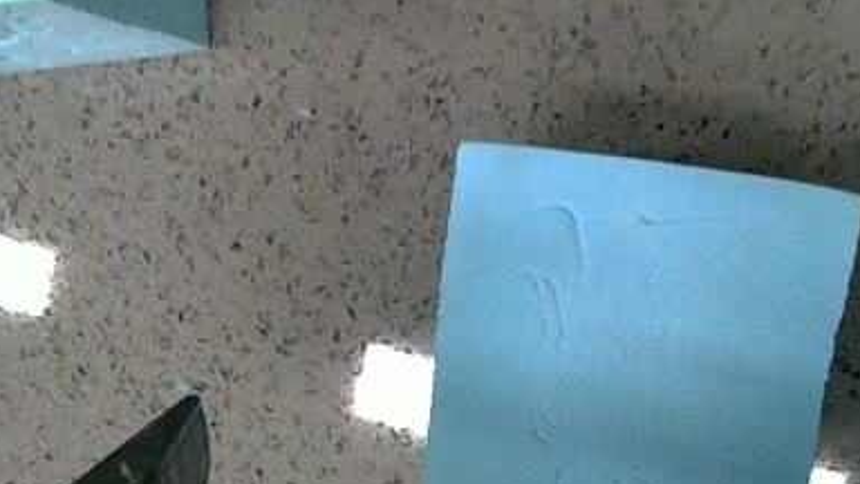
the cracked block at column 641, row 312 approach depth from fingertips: 0.02 meters
